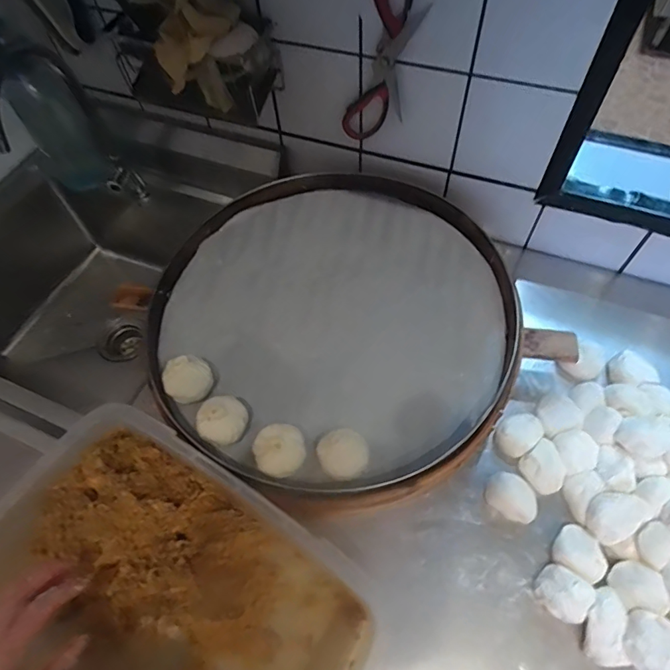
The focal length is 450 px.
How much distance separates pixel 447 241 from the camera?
0.692 meters

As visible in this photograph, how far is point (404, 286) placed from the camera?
0.664 metres

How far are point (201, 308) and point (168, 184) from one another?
0.410 metres

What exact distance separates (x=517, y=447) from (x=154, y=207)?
868mm

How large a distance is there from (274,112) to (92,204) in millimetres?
467

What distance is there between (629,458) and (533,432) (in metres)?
0.110

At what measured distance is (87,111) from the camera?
0.822m

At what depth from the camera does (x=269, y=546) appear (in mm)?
542

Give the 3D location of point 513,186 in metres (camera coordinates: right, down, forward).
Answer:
(0.277, -0.230, 0.697)

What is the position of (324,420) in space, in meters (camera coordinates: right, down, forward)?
(-0.014, 0.109, 0.577)

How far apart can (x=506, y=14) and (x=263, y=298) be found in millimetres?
460

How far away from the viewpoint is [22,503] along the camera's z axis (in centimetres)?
48.0

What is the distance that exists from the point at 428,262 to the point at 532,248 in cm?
21.4

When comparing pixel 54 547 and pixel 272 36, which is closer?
pixel 54 547

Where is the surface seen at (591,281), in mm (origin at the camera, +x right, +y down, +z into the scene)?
(434, -90, 761)

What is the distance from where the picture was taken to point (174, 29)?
0.576m

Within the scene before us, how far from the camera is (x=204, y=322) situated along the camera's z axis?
671mm

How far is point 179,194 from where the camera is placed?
989 millimetres

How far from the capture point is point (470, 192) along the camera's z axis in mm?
730

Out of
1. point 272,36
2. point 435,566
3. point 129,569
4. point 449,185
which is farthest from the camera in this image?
point 449,185

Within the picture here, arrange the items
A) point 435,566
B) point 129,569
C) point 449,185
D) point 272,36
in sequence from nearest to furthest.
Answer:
point 129,569 < point 435,566 < point 272,36 < point 449,185

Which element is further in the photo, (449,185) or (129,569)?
(449,185)
